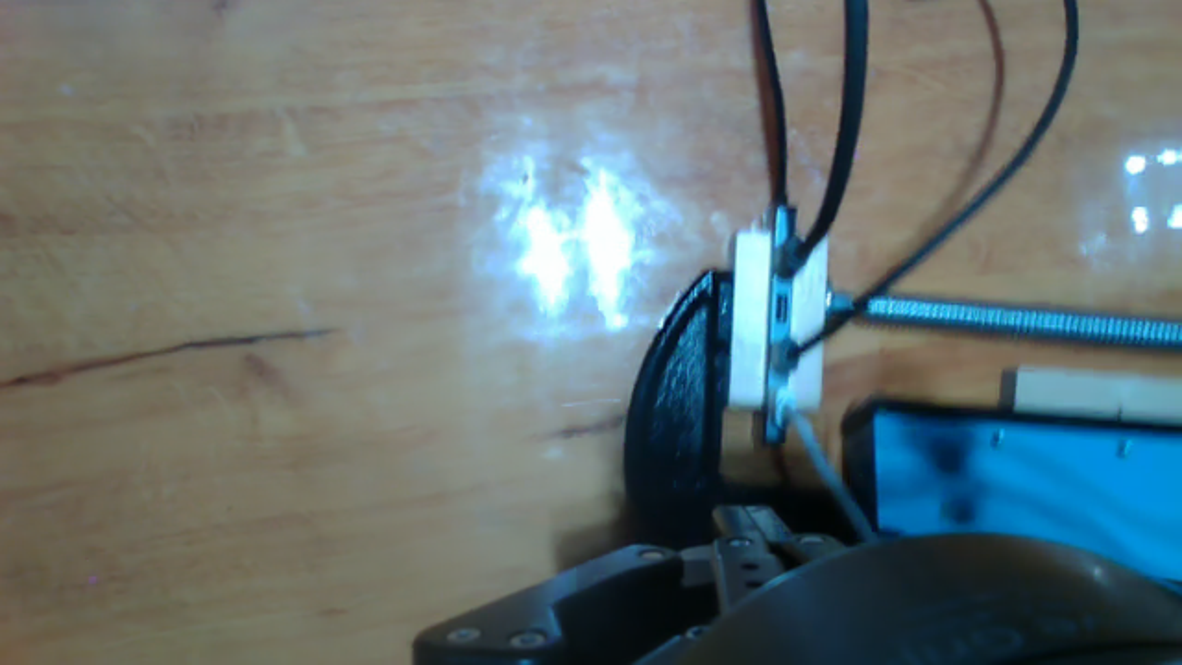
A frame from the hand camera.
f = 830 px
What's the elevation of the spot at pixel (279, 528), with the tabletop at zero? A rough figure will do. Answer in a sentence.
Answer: It's 0 cm up.
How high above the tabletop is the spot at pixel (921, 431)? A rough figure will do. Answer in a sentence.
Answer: It's 4 cm up.
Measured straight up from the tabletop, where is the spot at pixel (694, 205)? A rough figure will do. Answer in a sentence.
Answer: It's 0 cm up.
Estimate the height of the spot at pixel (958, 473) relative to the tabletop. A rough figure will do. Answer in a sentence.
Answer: Its height is 5 cm.
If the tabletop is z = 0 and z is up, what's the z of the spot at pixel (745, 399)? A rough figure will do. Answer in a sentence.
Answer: It's 2 cm up.
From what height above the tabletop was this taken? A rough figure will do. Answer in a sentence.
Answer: It's 38 cm up.
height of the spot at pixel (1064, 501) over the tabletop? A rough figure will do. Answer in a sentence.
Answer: Its height is 5 cm.
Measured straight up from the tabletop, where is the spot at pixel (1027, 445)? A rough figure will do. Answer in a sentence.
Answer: It's 4 cm up.
